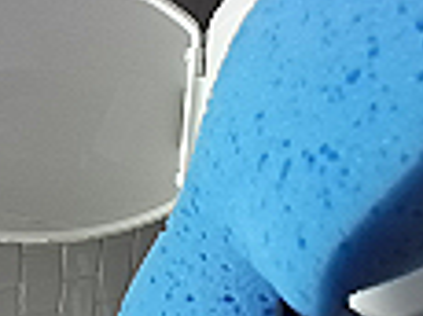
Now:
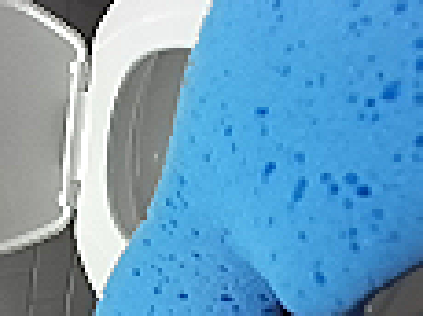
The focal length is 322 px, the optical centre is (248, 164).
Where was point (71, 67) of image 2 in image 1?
[187, 53]
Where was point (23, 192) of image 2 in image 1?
[147, 174]
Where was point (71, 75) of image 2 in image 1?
[187, 61]
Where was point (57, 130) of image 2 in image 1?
[174, 115]
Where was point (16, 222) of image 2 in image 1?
[141, 201]
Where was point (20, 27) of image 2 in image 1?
[143, 16]
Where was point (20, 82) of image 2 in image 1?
[143, 70]
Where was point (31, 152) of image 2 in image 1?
[153, 136]
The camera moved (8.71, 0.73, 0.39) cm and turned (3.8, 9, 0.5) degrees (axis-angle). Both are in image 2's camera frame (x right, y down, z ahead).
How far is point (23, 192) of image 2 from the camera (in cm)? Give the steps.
In image 1: (147, 174)
Lens distortion: small
Without the rotation = (147, 174) rotated by (-3.8, -9, -0.5) degrees = (88, 198)
Parallax in x = 88 - 23 = 65 px
Pixels from centre = 88 - 248 = -160 px
Depth = (focal length × move right - pixels from centre × move ahead) / parallax = (322 × 8.71 - (-160) × 0.39) / 65 = (2804.62 - (-62.4)) / 65 = 2867.02 / 65 = 44.1 cm
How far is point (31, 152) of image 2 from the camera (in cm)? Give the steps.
In image 1: (153, 136)
Lens distortion: small
Without the rotation = (153, 136) rotated by (-3.8, -9, -0.5) degrees = (95, 158)
Parallax in x = 95 - 31 = 64 px
Pixels from centre = 95 - 248 = -153 px
Depth = (focal length × move right - pixels from centre × move ahead) / parallax = (322 × 8.71 - (-153) × 0.39) / 64 = (2804.62 - (-59.67)) / 64 = 2864.29 / 64 = 44.8 cm
